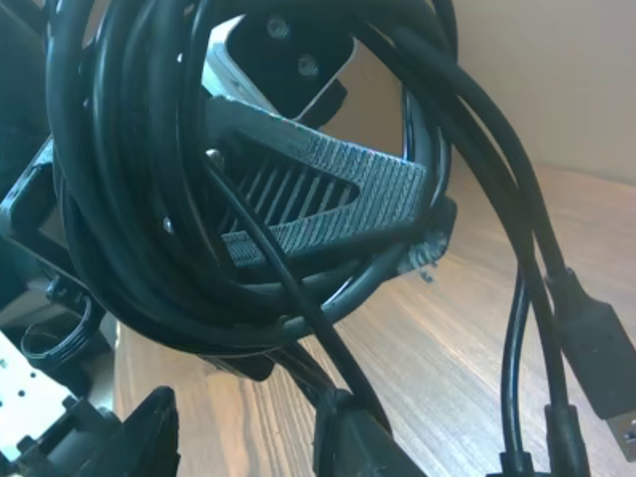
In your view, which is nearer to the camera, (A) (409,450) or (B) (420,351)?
(A) (409,450)

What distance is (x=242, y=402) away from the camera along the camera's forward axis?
640 millimetres

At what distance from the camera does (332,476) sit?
83 mm

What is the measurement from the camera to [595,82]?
0.761 metres

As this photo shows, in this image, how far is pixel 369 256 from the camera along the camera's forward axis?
0.111m

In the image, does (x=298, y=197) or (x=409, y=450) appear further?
(x=409, y=450)

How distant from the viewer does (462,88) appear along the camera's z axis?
101 millimetres

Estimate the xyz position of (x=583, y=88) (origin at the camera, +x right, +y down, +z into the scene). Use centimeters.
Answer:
(37.9, -21.6, 78.6)

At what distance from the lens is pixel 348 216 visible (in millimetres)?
111

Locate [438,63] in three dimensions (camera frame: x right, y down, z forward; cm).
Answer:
(2.2, -3.3, 10.0)

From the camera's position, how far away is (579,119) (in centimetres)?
81.9

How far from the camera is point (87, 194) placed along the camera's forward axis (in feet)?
0.259

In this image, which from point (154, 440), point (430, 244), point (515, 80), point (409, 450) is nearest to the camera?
point (154, 440)

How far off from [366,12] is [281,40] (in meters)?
0.097

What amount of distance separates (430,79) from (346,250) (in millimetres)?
38

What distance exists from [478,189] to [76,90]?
0.917 meters

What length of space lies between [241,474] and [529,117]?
0.726m
